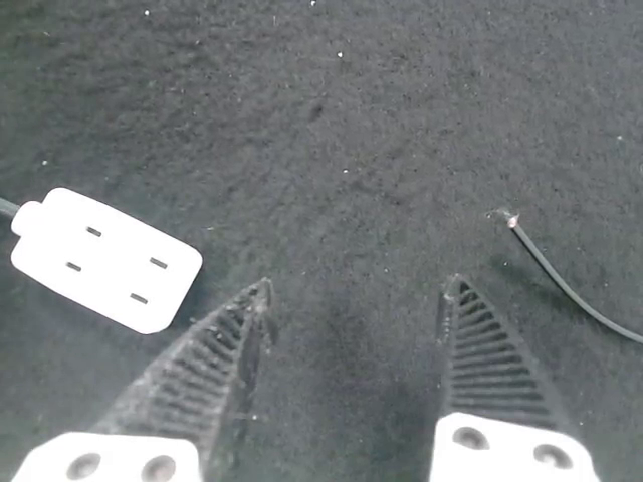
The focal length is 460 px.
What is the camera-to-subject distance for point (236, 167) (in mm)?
165

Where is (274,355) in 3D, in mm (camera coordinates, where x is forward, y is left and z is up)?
(159, 14, -42)

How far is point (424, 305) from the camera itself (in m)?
0.169

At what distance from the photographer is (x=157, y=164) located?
161 millimetres

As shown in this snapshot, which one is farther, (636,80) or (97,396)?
(636,80)

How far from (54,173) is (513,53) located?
0.180 metres

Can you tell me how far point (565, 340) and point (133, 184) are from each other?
0.558 feet

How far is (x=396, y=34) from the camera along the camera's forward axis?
0.590 ft

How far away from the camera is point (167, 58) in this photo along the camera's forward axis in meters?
0.166

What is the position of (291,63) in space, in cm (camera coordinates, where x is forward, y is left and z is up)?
(17.2, 0.9, 6.4)

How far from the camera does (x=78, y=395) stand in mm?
148

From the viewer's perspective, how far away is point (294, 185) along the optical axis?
167 mm

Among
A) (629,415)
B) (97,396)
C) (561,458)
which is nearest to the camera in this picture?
(561,458)

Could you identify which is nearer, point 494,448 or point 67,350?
point 494,448

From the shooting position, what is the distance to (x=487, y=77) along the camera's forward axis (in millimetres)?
184

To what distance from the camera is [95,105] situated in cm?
16.0

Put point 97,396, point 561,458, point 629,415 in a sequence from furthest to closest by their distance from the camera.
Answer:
point 629,415
point 97,396
point 561,458

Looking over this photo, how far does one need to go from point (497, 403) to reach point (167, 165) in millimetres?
127

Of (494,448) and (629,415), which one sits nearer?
(494,448)

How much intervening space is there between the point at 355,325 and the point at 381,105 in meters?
0.084

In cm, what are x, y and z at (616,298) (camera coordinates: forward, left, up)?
(18.1, -11.9, -2.6)

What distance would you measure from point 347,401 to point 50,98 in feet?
0.482

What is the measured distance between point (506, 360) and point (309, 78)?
0.397ft
